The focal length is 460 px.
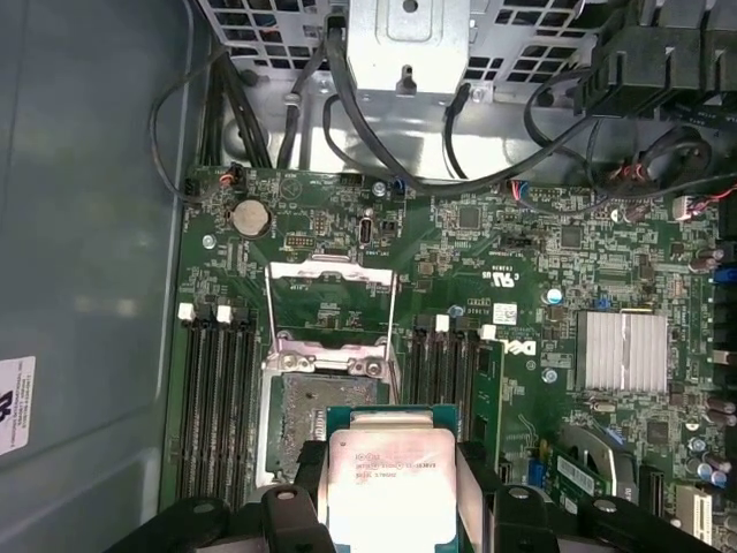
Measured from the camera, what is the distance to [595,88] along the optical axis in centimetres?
19.8

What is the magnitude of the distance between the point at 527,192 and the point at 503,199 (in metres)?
0.01

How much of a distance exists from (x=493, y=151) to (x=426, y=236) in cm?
7.0

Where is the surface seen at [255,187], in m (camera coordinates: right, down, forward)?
(-0.063, -0.054, 0.261)

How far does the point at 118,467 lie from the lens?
0.696ft

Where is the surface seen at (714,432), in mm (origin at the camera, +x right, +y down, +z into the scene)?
(192, 83, 248)

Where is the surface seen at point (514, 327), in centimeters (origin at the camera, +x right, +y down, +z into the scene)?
(8.3, 2.6, 25.4)

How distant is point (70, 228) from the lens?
166 millimetres

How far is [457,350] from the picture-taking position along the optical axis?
24.9 cm

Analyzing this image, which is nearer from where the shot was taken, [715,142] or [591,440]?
[591,440]

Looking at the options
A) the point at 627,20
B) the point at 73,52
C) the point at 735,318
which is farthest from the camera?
the point at 735,318

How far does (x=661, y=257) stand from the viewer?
25.6cm

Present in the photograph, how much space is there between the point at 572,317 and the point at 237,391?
19.0 cm

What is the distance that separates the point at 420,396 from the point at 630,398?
0.12 meters

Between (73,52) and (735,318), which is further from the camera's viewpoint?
(735,318)

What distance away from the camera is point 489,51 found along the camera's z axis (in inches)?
9.43

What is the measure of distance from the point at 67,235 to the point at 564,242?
239 mm

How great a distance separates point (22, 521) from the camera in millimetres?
154

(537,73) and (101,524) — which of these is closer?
(101,524)

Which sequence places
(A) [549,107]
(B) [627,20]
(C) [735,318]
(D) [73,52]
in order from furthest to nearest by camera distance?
(A) [549,107]
(C) [735,318]
(B) [627,20]
(D) [73,52]

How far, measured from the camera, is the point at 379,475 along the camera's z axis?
6.03 inches

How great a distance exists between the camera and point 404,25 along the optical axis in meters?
0.18

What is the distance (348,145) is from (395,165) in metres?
0.06
